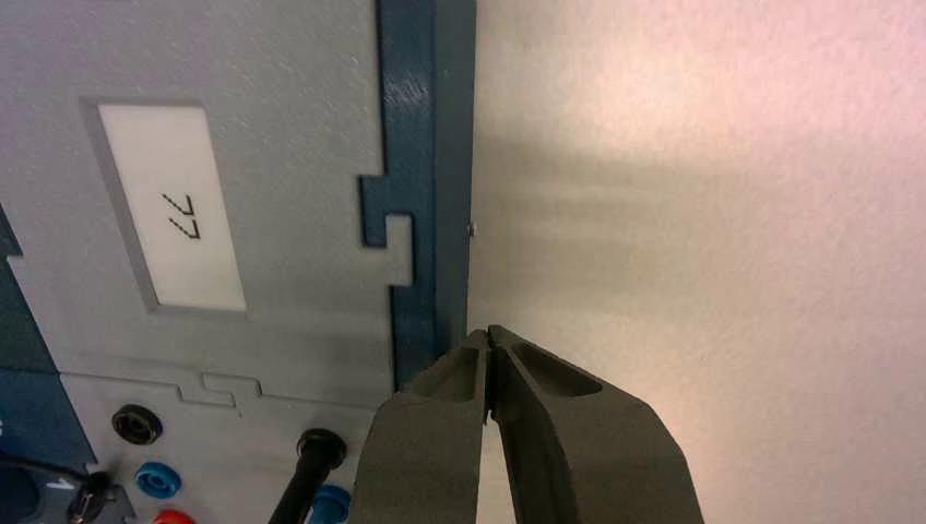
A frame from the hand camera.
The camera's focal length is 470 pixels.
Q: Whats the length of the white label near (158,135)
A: My estimate is 4.7 centimeters.
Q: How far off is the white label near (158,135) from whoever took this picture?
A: Depth: 9.6 centimeters.
